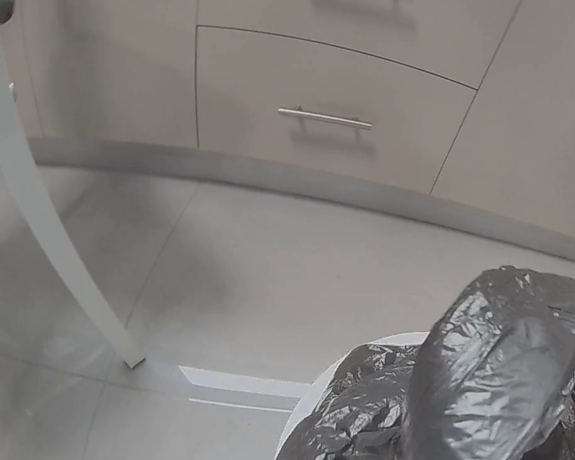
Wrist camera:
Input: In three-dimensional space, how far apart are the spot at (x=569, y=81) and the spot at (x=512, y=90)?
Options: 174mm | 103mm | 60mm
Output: 103mm
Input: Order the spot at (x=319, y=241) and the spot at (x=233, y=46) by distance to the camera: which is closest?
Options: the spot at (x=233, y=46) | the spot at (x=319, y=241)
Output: the spot at (x=233, y=46)
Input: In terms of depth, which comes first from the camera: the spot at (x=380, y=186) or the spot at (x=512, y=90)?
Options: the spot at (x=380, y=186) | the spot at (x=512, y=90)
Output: the spot at (x=512, y=90)
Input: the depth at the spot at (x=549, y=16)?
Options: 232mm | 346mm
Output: 346mm
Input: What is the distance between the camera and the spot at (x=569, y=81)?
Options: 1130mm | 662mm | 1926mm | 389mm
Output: 389mm
